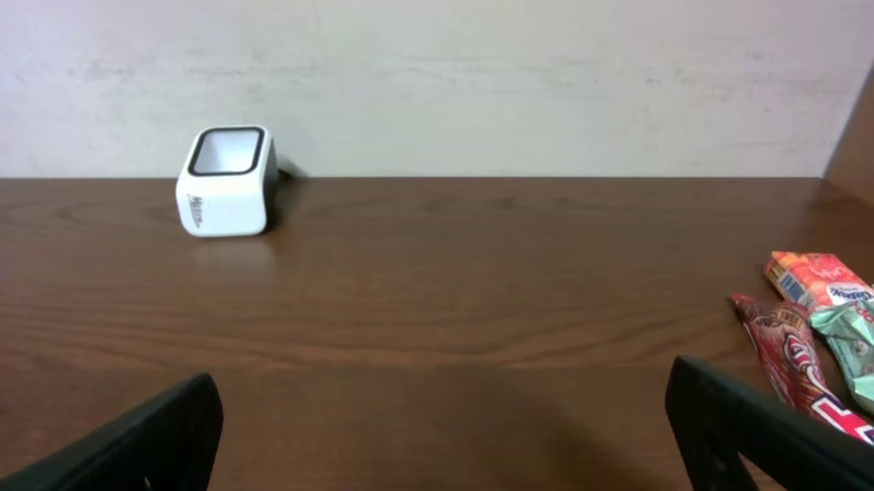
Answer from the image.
Give the along-axis distance from the fingertip plane to the mint-green plastic wipes packet at pixel (844, 321).
Answer:
20.5cm
Say whether the arm needs to shift left or right to align with the mint-green plastic wipes packet at pixel (844, 321).
Answer:
right
Left or right: where is the white barcode scanner at pixel (228, 177) relative to the jaws?
Answer:
left
After going 50cm forward, am I still short of the white barcode scanner at pixel (228, 177)?
Answer:
no
